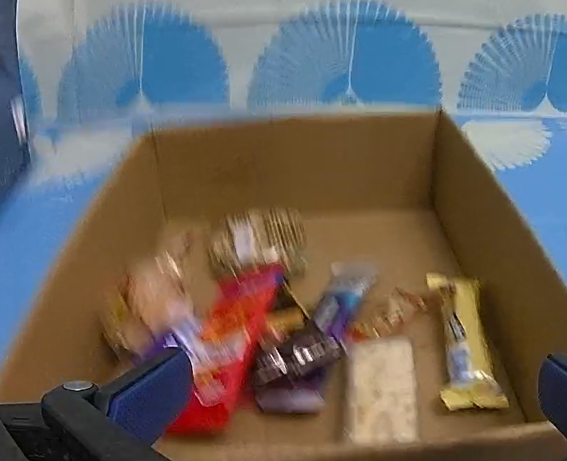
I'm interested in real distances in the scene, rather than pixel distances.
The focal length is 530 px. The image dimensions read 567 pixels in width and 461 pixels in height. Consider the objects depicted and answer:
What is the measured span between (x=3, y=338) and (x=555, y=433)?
0.444 metres

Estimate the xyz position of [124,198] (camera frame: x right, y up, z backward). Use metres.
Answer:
(-0.127, 0.025, -0.411)

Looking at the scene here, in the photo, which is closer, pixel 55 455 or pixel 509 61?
pixel 55 455

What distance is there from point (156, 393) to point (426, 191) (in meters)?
0.419

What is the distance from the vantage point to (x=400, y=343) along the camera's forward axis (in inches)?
12.26

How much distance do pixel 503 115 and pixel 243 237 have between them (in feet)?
1.601

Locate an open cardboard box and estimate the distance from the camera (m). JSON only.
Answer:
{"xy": [293, 159], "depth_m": 0.479}

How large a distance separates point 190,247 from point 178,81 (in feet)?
1.110

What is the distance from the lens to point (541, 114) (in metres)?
0.718

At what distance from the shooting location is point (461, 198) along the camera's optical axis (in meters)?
0.405

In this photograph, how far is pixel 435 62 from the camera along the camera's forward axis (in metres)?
0.706

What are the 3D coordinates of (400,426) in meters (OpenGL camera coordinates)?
(0.059, -0.103, -0.261)

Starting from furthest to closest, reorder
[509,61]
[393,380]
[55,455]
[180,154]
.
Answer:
[509,61] → [180,154] → [393,380] → [55,455]

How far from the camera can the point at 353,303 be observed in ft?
1.204

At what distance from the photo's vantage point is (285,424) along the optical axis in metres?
0.300

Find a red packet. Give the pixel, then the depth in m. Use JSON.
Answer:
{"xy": [229, 329], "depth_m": 0.340}

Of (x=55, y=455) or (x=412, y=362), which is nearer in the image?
(x=55, y=455)

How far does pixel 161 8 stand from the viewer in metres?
0.695

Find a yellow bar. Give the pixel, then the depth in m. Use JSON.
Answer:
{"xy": [464, 336], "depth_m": 0.307}

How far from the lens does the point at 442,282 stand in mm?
356

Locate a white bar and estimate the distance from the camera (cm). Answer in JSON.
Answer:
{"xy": [382, 390], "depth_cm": 28.3}
